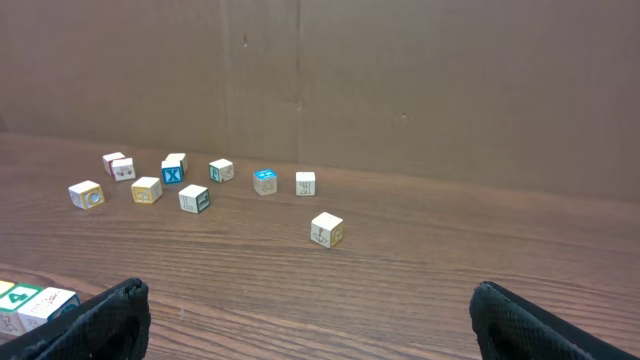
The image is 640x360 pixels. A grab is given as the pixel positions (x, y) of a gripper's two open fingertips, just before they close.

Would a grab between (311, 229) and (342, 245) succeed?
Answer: Yes

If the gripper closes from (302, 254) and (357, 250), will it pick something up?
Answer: No

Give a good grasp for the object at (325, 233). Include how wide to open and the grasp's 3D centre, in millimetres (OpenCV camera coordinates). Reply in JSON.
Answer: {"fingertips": [[300, 238], [352, 236]], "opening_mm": 67, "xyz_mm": [12, 75, 418]}

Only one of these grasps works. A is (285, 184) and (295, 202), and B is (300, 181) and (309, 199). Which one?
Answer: B

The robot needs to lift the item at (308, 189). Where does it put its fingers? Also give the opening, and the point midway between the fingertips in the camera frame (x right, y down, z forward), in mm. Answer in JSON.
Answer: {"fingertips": [[290, 190], [320, 190]], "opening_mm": 49, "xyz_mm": [-20, 19, 531]}

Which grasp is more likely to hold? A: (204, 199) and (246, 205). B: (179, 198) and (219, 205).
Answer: B

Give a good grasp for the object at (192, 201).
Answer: [[168, 202], [223, 205]]

